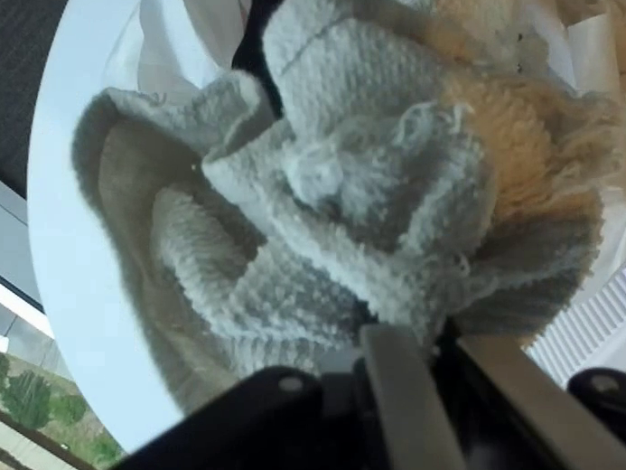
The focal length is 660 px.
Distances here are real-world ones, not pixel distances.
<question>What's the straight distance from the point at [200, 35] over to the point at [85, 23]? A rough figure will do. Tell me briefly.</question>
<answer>Straight line: 16 centimetres.</answer>
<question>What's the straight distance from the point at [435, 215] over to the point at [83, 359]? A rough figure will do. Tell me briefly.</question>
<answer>Straight line: 60 centimetres.</answer>
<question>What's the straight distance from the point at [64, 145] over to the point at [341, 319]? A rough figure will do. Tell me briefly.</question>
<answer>Straight line: 45 centimetres.</answer>
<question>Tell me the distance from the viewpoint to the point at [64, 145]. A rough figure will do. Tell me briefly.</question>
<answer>Estimated at 53 centimetres.</answer>
